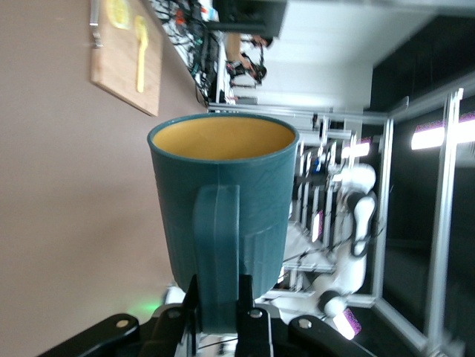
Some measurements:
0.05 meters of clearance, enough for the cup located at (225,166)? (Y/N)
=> N
